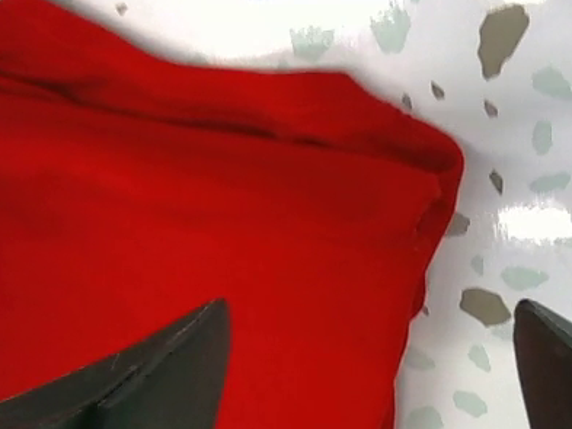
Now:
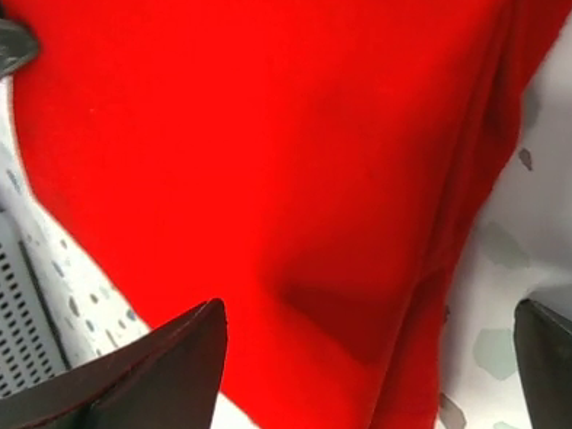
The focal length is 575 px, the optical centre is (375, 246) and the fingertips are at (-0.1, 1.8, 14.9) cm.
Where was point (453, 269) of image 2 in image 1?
[395, 379]
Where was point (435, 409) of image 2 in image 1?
out of view
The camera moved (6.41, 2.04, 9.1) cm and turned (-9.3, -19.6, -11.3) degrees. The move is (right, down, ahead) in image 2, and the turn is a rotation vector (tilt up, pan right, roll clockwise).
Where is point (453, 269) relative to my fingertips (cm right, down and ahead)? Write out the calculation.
Same point in image 1: (395, 379)
Lens distortion: small
With the camera's turn undone = (395, 379) rotated by (9.3, 19.6, 11.3) degrees = (579, 310)
Parallax in x = 579 - 453 = 126 px
Pixels from centre = 579 - 375 = 204 px
Depth = (focal length * move right - pixels from centre * move ahead) / parallax = (575 * 6.41 - 204 * 9.1) / 126 = (3685.75 - 1856.4) / 126 = 1829.35 / 126 = 14.5 cm
Right of the camera = (x - centre x) * depth / focal length = (453 - 375) * 14.5 / 575 = 2.0 cm
Down from the camera = (y - centre y) * depth / focal length = (269 - 246) * 14.5 / 575 = 0.6 cm
From the fingertips = (right, down, depth) - fingertips = (2.0, 0.6, 14.5) - (-0.1, 1.8, 14.9) = (2.1, -1.2, -0.4) cm
Between the fingers? maybe
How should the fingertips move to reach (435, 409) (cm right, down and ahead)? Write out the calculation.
Same point in image 1: out of view, so can't triangulate
Depth by eye ≈ 17.3 cm
Right of the camera = (x - centre x) * depth / focal length = (435 - 375) * 17.3 / 575 = 1.8 cm
Down from the camera = (y - centre y) * depth / focal length = (409 - 246) * 17.3 / 575 = 4.9 cm
From the fingertips = (right, down, depth) - fingertips = (1.8, 4.9, 17.3) - (-0.1, 1.8, 14.9) = (1.9, 3.1, 2.4) cm
Between the fingers? no
